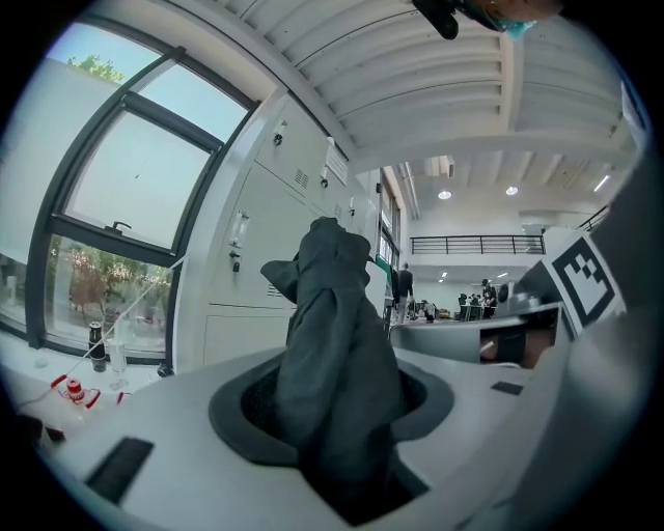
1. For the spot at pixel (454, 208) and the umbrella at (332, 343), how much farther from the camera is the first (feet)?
18.3 feet
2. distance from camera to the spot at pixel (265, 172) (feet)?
1.5 feet
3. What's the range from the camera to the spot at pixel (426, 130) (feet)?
4.1 feet
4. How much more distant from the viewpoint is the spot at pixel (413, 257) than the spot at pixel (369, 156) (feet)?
17.1 feet
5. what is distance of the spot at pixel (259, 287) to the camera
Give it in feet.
1.5 feet
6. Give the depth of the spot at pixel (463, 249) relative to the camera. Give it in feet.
18.5 feet
